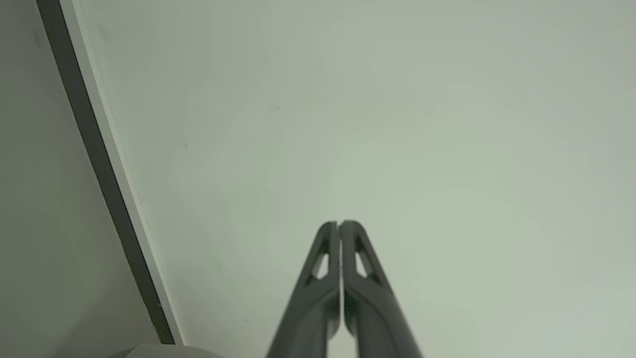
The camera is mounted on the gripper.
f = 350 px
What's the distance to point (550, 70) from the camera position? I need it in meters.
About 0.569 meters.
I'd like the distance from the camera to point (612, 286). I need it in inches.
About 29.8 inches.
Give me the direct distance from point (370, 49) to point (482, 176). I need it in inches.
About 12.6 inches.
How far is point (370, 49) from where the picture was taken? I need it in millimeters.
About 581 millimeters.
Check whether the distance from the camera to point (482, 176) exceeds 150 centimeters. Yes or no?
No.
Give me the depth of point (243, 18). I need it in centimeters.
About 57.4 centimeters.
